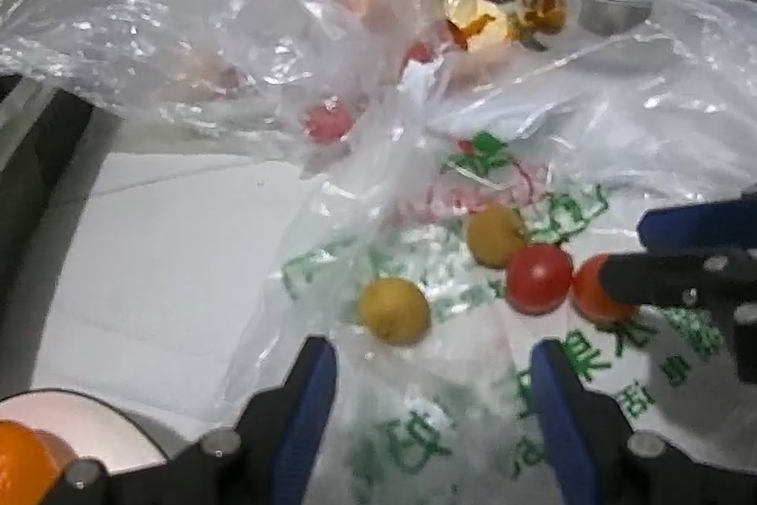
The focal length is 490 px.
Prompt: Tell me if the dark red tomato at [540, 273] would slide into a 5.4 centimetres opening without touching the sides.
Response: yes

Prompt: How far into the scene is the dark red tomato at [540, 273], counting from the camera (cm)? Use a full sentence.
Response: The photo places the dark red tomato at [540, 273] at a depth of 18.6 centimetres.

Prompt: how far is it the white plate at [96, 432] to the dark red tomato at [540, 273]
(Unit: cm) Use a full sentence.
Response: The 3D distance between the white plate at [96, 432] and the dark red tomato at [540, 273] comes to 18.2 centimetres.

